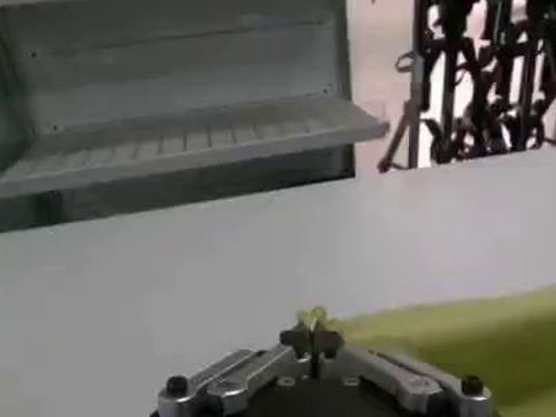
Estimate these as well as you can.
### How far is the spot at pixel (274,319) from me, looking through this camera? Answer in metres.
roughly 0.359 metres

### Where along the depth axis is the spot at pixel (369,6), counting from the camera? Answer in metres.
roughly 1.299 metres

### Where along the depth axis is the spot at pixel (42,157), counting from the camera? Answer in metres.
roughly 1.094 metres

### Determine whether the spot at pixel (33,165) is located at a distance greater than 0.67 metres from the camera.
yes

### For this image, determine the depth of the spot at pixel (141,354). Answer in metres.
roughly 0.336 metres

### Quick one: depth of the spot at pixel (501,105)? Answer in metres.
roughly 1.221 metres

### Tell me the distance from the camera to the spot at pixel (33,352). Answer in metres.
roughly 0.351 metres

### If you measured straight from the spot at pixel (33,352) to the spot at pixel (274,319) with a ruler, what would you get? Answer in metres.
roughly 0.195 metres

